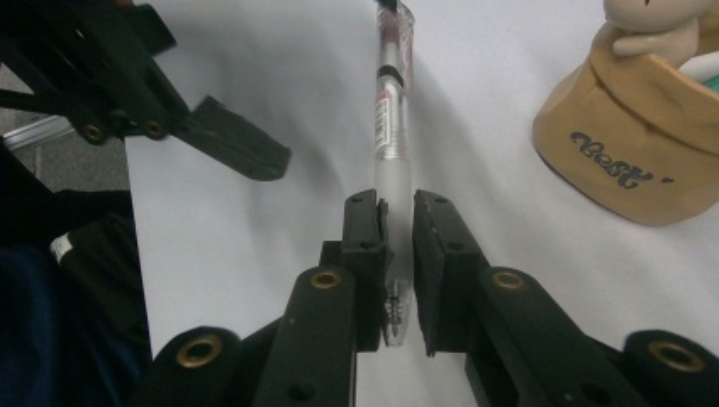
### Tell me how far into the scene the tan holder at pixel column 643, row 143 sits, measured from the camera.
The tan holder at pixel column 643, row 143 sits about 13.4 centimetres away.

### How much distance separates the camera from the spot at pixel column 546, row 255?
Looks like 17.0 centimetres.

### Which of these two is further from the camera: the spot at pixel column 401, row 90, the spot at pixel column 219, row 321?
The farther one is the spot at pixel column 219, row 321.

